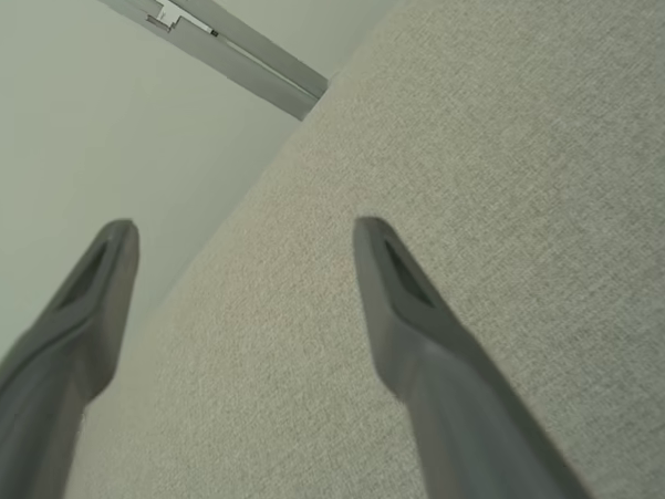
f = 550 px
| farthest of the point at <339, 366> and the point at <526, 197> | The point at <339, 366> |
| depth at the point at <548, 106> | 9.3in |
| depth order the point at <363, 409> vs the point at <253, 218> - farther | The point at <253, 218> |
| the point at <429, 96> observed depth | 11.8in |
| depth to the point at <286, 498> | 10.3in |
| distance between the point at <548, 106> and the point at <286, 498> | 8.1in |
